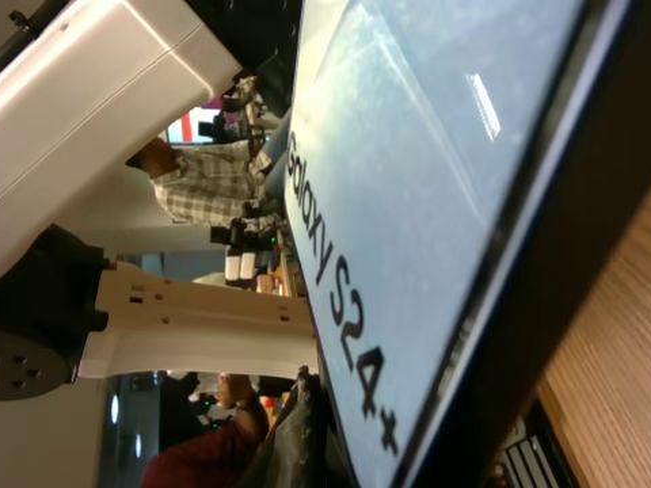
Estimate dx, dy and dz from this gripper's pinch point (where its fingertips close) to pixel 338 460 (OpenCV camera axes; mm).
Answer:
(-3, -4, -32)

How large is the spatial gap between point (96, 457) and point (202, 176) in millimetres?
2601

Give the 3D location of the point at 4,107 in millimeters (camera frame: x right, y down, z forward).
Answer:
(-125, -53, 177)

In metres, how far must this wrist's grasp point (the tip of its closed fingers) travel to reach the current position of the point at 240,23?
0.143

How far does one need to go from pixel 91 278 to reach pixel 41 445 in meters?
3.799

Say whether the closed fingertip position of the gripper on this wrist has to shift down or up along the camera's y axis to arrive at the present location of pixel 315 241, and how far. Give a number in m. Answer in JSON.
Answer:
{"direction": "up", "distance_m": 0.035}

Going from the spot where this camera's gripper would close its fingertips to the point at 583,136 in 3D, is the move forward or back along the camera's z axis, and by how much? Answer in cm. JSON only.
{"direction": "back", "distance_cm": 6.7}

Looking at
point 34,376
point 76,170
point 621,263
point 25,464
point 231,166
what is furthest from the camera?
point 25,464

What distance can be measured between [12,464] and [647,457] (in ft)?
12.896

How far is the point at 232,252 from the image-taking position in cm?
181.1

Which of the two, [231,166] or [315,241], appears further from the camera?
[231,166]

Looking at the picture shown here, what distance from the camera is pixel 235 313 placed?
319 millimetres

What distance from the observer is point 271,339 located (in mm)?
320

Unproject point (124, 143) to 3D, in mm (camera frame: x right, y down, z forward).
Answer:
(-87, -44, 194)

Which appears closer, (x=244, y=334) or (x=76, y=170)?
(x=76, y=170)

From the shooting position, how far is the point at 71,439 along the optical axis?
335.2 cm

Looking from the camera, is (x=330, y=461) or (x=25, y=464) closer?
(x=330, y=461)

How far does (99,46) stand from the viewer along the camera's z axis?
6.64 inches

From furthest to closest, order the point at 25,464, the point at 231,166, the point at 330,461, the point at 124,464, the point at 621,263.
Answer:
the point at 124,464 → the point at 25,464 → the point at 231,166 → the point at 621,263 → the point at 330,461

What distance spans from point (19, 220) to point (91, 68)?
0.273ft

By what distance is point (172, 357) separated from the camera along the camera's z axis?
29.7 cm

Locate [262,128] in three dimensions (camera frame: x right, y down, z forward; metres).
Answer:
(-0.335, -0.623, 2.383)

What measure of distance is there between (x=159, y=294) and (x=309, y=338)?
4.38 inches

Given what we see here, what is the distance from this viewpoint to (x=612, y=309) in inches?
11.93

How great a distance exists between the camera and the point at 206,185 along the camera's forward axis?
6.502ft

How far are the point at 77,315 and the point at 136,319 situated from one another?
3.2 centimetres

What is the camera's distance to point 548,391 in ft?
1.202
